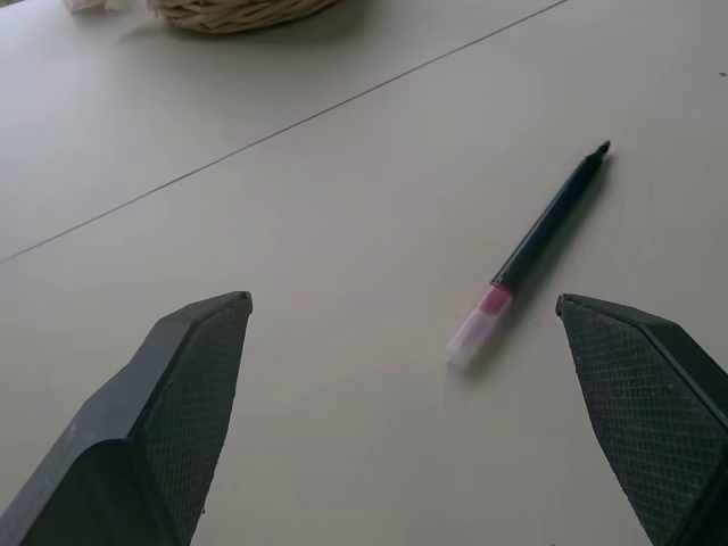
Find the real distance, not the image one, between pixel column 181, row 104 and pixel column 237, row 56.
Roughly 2.4 inches.
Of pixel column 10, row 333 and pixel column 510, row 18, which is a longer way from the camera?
Pixel column 510, row 18 lies farther out.
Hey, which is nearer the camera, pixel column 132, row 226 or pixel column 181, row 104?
Pixel column 132, row 226 is closer to the camera.
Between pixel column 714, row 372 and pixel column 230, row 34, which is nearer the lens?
pixel column 714, row 372
